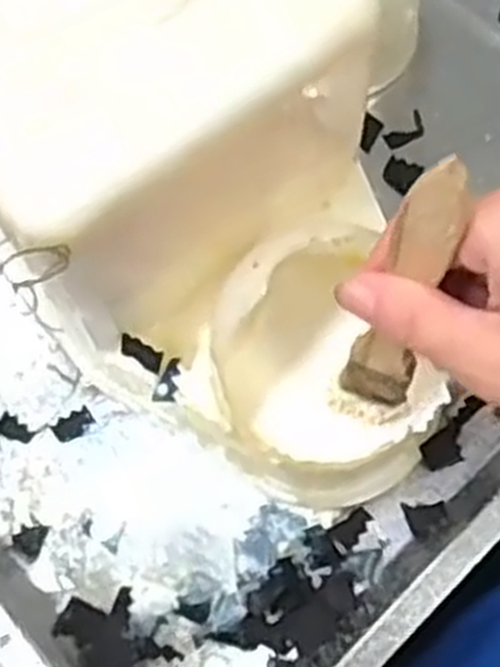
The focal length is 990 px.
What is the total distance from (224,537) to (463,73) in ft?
0.791

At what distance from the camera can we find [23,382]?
434 mm

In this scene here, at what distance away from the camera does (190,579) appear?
1.294 feet

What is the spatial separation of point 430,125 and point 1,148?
0.237 metres

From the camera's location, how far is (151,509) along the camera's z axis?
0.406 meters

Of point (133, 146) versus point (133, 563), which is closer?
point (133, 146)

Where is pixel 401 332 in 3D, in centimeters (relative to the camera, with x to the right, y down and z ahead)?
(4.5, -0.1, 29.1)

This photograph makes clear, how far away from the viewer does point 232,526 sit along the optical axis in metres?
0.401

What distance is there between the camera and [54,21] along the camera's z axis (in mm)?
284

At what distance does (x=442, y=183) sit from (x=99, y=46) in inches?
4.16

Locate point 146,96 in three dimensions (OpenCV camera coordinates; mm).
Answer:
(-29, -67, 280)

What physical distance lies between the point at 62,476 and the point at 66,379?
4.1cm

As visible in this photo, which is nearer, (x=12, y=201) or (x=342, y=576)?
(x=12, y=201)

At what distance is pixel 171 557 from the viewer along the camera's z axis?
1.311 feet

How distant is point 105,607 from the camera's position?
1.302 ft

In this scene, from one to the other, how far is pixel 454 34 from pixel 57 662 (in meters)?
0.325

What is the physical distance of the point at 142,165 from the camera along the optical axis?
0.278m

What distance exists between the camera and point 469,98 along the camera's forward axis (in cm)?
45.8

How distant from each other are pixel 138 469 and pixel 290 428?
0.078 m

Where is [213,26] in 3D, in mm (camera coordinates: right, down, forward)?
(-10, -89, 283)
